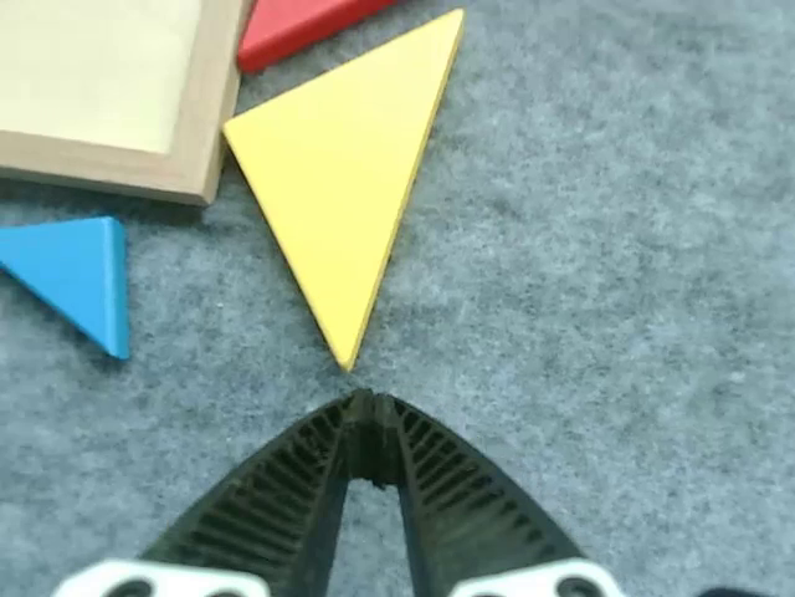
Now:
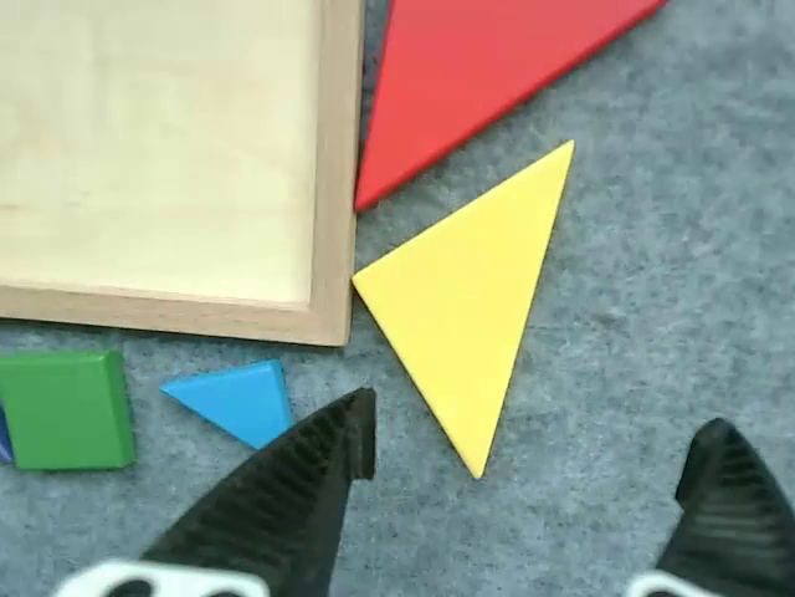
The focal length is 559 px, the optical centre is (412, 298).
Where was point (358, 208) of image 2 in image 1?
[242, 61]
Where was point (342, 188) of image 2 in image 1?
[226, 33]
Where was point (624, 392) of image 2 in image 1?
[522, 287]
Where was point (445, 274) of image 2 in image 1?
[325, 123]
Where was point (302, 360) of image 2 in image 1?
[153, 231]
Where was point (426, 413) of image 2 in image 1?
[293, 302]
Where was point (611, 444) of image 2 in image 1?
[510, 355]
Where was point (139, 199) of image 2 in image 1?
[12, 45]
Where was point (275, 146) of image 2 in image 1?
out of view
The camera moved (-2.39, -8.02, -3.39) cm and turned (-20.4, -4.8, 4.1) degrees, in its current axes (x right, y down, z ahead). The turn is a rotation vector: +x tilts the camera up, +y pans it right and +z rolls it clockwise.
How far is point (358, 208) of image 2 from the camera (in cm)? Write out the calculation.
Match in image 1: (242, 61)
Lens distortion: small
Corrected for the turn = (242, 61) rotated by (20.4, 4.8, -4.1) degrees = (228, -202)
Disparity in y = -202 - 208 = -410 px
Pixels from centre = -202 - 298 = -500 px
Depth = (focal length * move down - pixels from centre * move ahead) / disparity = (559 * (-8.02) - (-500) * (-3.39)) / (-410) = (-4483.18 - 1695) / (-410) = -6178.18 / (-410) = 15.1 cm
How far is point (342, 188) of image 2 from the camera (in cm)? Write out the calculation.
Match in image 1: (226, 33)
Lens distortion: small
Corrected for the turn = (226, 33) rotated by (20.4, 4.8, -4.1) degrees = (202, -243)
Disparity in y = -243 - 188 = -431 px
Pixels from centre = -243 - 298 = -541 px
Depth = (focal length * move down - pixels from centre * move ahead) / disparity = (559 * (-8.02) - (-541) * (-3.39)) / (-431) = (-4483.18 - 1833.99) / (-431) = -6317.17 / (-431) = 14.7 cm
